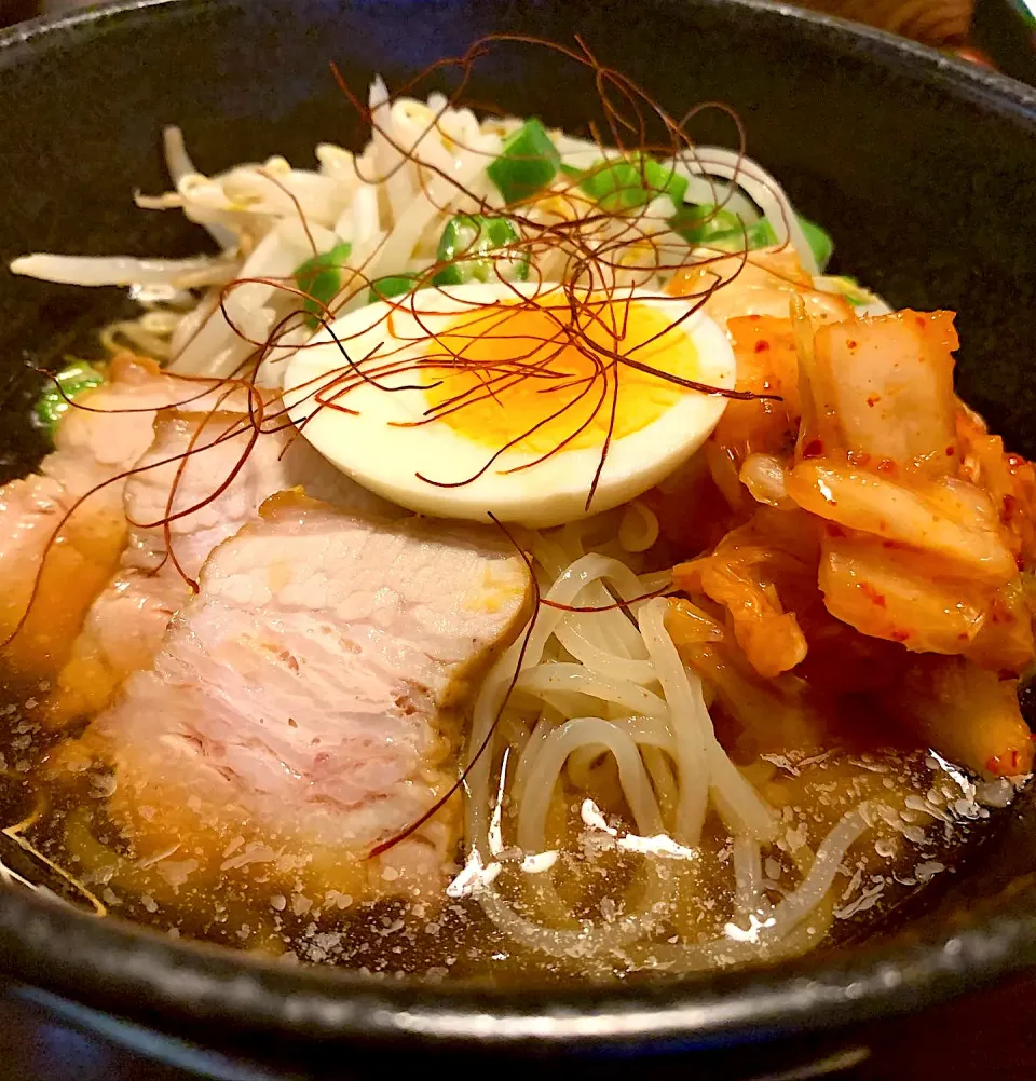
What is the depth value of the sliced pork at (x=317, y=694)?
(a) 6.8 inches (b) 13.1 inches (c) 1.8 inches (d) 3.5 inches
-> (a) 6.8 inches
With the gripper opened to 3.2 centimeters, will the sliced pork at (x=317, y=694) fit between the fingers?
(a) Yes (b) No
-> (b) No
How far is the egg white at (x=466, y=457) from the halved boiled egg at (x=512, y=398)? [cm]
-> 1.2 centimeters.
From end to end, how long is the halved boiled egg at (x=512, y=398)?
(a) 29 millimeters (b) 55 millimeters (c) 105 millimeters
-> (b) 55 millimeters
